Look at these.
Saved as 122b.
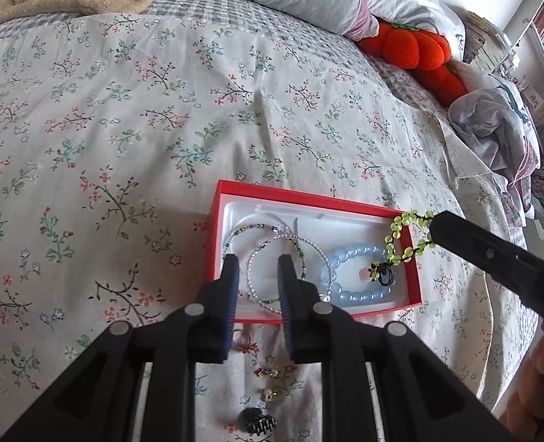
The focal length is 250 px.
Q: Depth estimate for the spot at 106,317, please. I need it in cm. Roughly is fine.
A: 14
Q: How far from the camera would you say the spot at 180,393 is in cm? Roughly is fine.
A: 5
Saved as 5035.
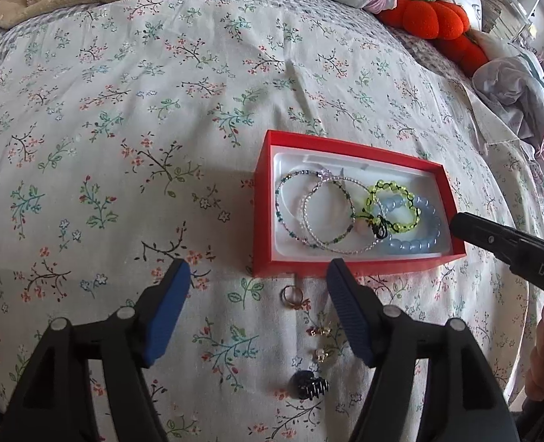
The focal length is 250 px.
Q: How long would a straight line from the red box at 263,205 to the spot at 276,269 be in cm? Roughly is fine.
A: 4
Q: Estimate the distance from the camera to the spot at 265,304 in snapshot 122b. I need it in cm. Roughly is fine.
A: 16
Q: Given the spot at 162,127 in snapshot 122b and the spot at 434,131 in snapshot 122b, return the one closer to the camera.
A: spot at 162,127 in snapshot 122b
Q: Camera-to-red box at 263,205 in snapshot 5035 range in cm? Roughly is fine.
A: 15
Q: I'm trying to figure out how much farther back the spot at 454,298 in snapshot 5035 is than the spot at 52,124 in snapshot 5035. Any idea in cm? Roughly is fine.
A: 5
